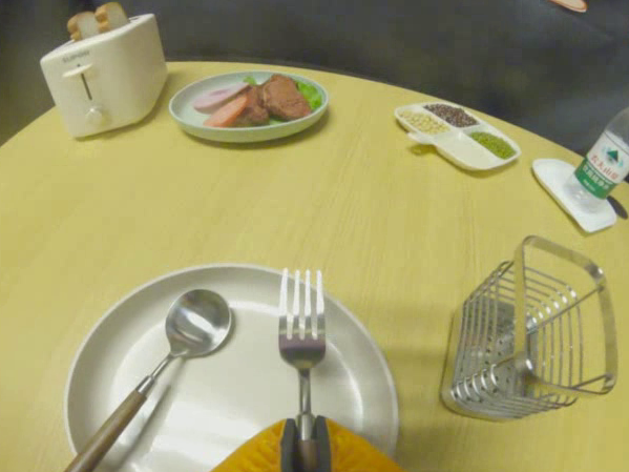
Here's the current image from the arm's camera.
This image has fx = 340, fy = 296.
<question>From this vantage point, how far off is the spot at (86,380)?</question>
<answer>That's 175 millimetres.</answer>
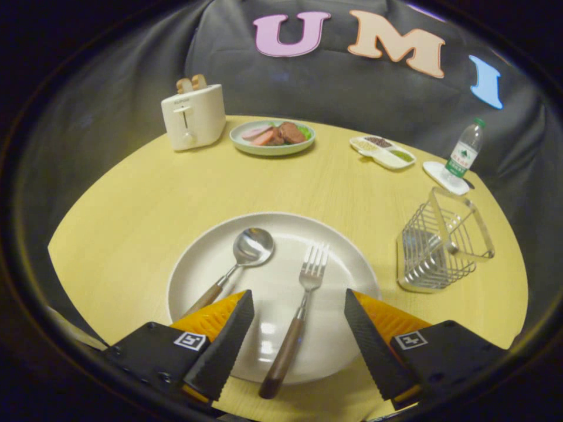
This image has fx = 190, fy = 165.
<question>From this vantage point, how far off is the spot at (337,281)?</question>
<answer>That's 193 millimetres.</answer>
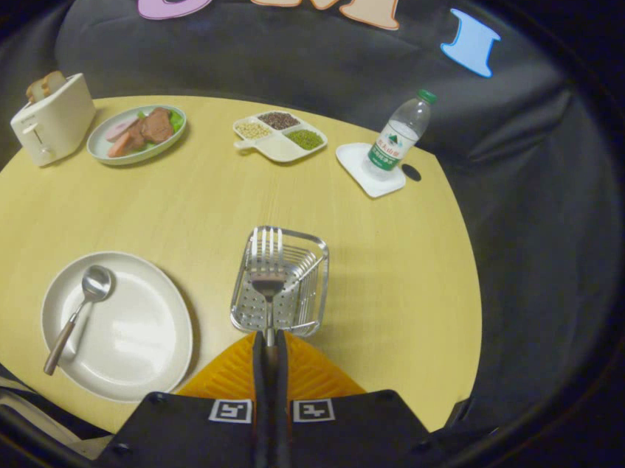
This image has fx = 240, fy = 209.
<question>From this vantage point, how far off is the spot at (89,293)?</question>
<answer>That's 191 millimetres.</answer>
